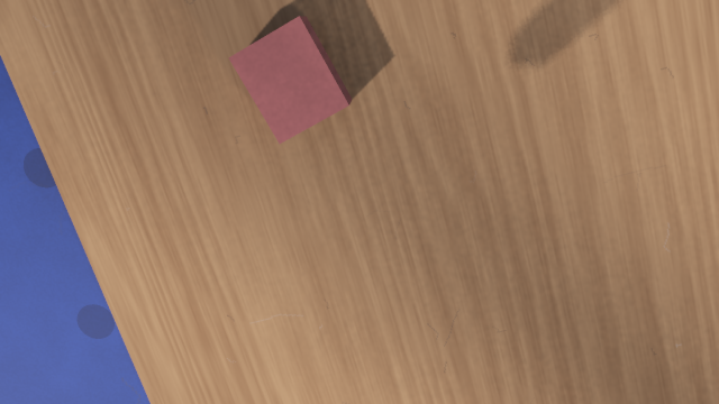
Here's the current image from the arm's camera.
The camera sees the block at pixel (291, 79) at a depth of 15.3cm.
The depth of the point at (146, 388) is 19.5cm.
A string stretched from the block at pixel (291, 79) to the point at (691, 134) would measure 10.6cm.
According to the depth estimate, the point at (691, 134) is 16.5cm from the camera.
